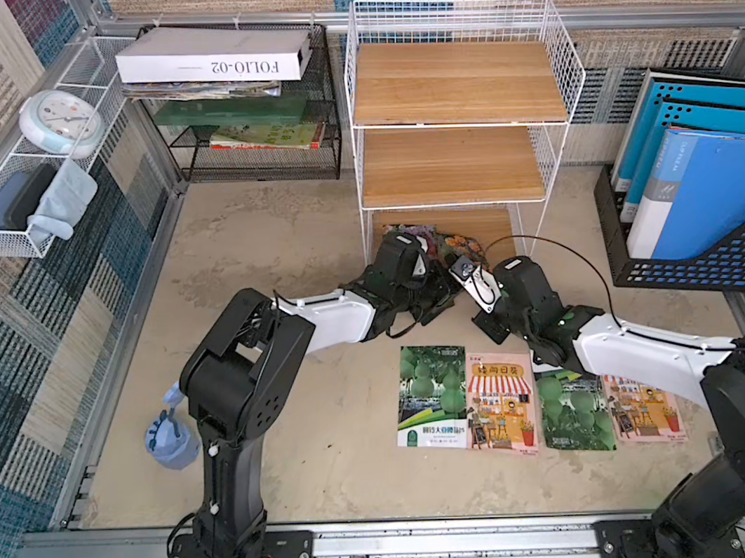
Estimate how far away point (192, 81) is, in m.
0.818
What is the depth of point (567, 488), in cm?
80.8
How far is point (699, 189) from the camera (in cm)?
89.6
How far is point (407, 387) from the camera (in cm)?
90.9
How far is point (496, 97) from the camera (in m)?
0.757
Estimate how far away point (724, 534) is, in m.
0.763
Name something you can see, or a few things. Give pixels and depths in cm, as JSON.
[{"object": "dark blue case", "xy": [17, 196], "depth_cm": 66.3}, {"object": "white folio box", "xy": [163, 53], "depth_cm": 80.8}, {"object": "green book in tray", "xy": [287, 110], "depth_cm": 103.3}, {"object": "red green book", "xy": [292, 135], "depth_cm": 102.8}, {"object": "blue folder front", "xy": [704, 188], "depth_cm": 88.9}, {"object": "white round clock", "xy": [61, 122], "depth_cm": 76.0}]
